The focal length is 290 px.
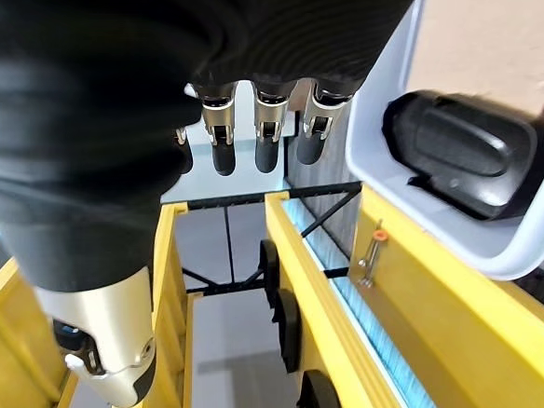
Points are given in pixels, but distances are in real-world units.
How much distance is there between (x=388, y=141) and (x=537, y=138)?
241mm

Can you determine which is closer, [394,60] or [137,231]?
[137,231]

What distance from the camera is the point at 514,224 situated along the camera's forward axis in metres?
0.376

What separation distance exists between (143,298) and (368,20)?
0.274 ft

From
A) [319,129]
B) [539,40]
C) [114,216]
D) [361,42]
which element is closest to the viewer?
[114,216]

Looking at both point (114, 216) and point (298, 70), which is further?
point (298, 70)

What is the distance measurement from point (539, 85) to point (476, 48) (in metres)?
0.098

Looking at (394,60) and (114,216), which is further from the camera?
(394,60)

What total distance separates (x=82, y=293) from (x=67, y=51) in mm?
46

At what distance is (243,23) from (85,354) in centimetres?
8.1

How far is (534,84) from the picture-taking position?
33.7 cm

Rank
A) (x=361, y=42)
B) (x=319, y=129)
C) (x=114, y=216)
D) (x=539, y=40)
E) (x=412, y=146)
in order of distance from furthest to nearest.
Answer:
(x=412, y=146), (x=539, y=40), (x=319, y=129), (x=361, y=42), (x=114, y=216)

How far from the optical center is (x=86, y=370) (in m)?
0.068

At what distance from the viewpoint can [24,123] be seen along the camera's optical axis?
0.142 ft

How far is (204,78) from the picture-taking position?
81mm

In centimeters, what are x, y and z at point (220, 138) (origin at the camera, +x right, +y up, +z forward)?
(-2.9, 3.7, 16.7)

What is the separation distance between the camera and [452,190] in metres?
0.435

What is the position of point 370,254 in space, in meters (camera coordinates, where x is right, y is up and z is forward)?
(0.337, -0.177, 1.028)

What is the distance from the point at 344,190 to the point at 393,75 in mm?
550

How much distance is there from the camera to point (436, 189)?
0.462 meters

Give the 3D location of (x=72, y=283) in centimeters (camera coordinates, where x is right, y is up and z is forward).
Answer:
(-4.1, -1.6, 5.8)

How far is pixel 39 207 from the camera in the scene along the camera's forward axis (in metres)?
0.049

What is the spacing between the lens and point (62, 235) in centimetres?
5.2
